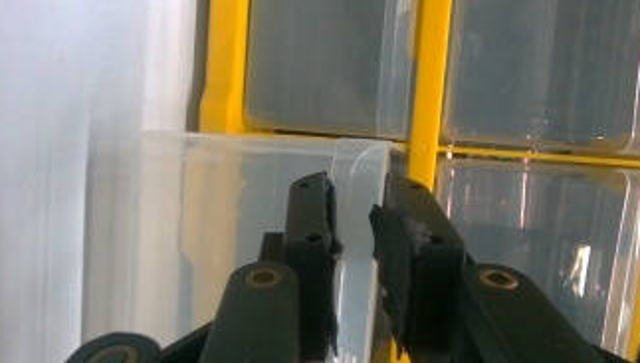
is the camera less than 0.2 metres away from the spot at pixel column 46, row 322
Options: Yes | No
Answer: Yes
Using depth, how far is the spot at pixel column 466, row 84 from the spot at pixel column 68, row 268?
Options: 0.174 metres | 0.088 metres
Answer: 0.174 metres
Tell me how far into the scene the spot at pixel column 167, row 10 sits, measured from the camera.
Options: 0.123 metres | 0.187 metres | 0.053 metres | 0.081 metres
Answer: 0.187 metres
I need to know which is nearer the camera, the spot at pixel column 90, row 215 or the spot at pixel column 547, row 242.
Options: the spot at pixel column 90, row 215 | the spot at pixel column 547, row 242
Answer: the spot at pixel column 90, row 215
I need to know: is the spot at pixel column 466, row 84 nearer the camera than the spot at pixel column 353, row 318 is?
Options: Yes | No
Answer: No
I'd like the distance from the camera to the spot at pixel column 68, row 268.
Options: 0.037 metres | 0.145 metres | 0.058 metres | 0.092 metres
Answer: 0.145 metres
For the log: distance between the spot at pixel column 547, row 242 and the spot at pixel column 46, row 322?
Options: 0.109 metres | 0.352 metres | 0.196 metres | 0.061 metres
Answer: 0.196 metres
